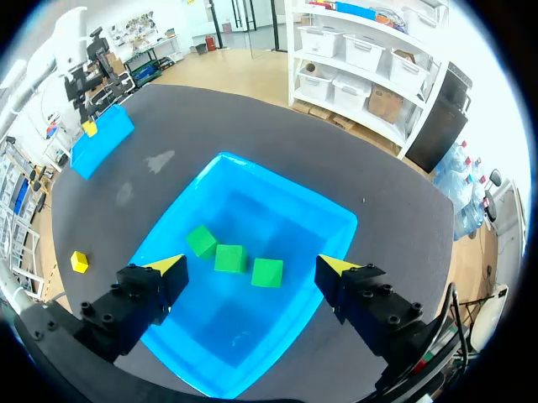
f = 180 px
- the green cube @ <267, 269>_width: 29 mm
